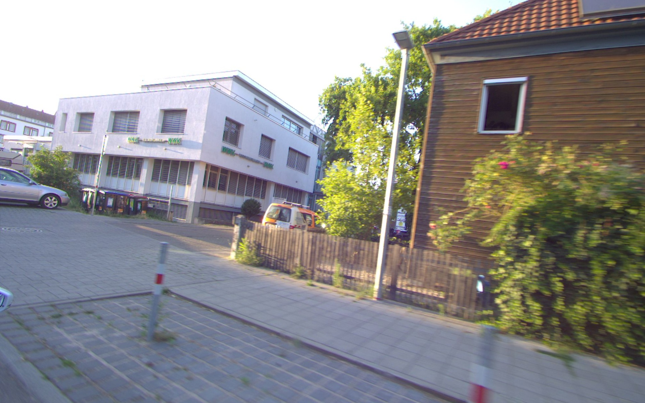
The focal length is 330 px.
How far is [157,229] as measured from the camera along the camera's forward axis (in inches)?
508

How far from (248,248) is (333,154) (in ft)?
47.1

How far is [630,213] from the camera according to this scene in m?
4.71

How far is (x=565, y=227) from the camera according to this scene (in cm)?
503

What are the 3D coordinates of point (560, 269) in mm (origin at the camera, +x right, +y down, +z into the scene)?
(3486, 839, 4893)

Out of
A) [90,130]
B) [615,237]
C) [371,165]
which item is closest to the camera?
[615,237]

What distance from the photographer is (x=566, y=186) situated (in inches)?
180

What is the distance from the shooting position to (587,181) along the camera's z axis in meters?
4.68

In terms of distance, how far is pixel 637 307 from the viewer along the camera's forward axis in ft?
14.4

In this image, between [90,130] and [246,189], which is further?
[90,130]

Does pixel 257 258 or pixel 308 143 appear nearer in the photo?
pixel 257 258

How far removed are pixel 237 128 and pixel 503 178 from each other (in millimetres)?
22356

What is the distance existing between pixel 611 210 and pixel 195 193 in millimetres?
21573

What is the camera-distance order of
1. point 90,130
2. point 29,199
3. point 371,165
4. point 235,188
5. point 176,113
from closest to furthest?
point 371,165, point 29,199, point 176,113, point 235,188, point 90,130

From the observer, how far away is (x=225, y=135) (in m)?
24.2

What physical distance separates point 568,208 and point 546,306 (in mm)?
1476

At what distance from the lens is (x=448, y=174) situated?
8.36 meters

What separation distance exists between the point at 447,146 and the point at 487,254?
8.97ft

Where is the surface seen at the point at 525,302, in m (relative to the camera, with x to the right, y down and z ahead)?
(3.06, 1.33, 5.03)

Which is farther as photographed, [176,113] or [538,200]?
[176,113]

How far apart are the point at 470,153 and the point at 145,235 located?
10.00m

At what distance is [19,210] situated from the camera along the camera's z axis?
39.8ft

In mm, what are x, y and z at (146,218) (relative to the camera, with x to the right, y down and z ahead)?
(-8559, 370, 16038)
